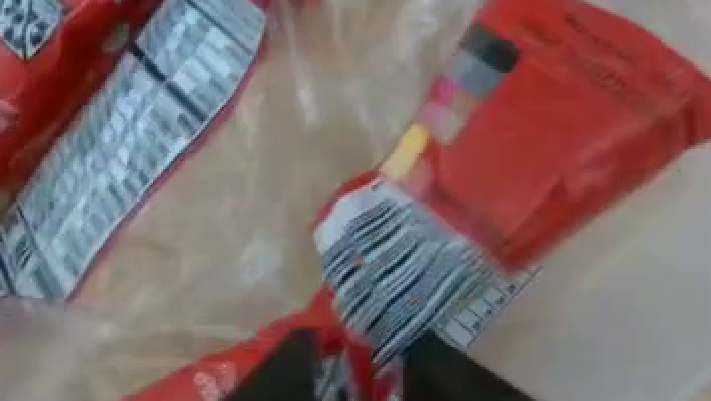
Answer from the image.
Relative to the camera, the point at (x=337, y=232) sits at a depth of 12 cm.
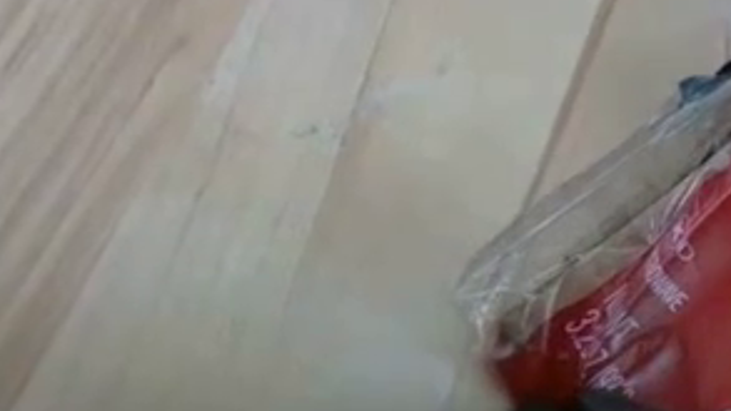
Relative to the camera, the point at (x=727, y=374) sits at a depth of 11 cm.
